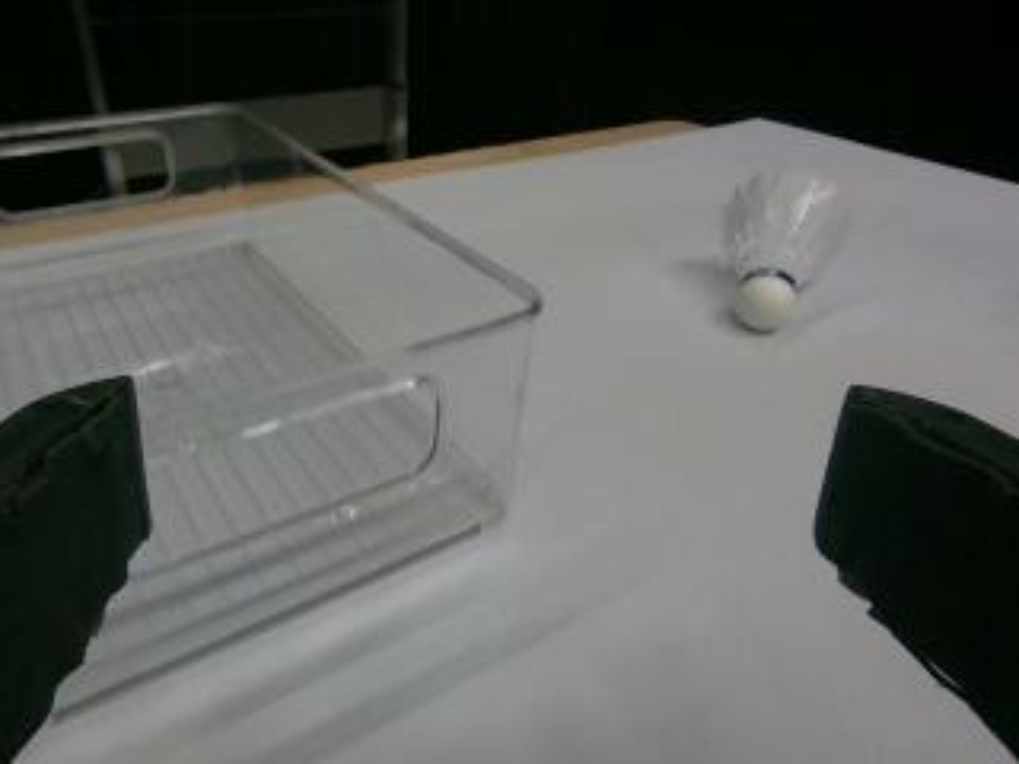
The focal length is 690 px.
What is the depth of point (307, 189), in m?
0.292
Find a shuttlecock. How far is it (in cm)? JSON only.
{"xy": [775, 246], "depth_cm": 32.9}
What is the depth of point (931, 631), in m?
0.072
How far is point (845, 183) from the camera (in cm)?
51.2
